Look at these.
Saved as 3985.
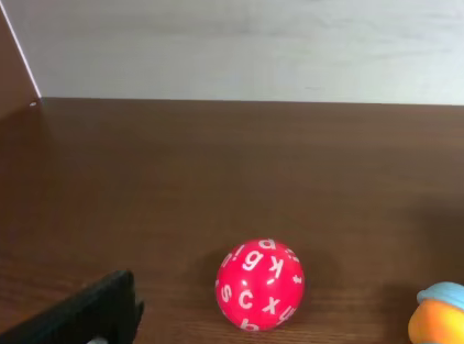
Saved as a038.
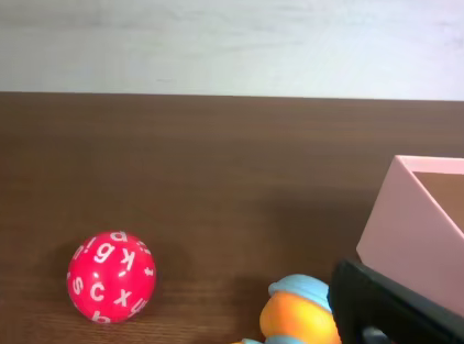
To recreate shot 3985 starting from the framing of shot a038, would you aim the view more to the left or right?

Left.

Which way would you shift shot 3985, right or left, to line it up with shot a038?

Left.

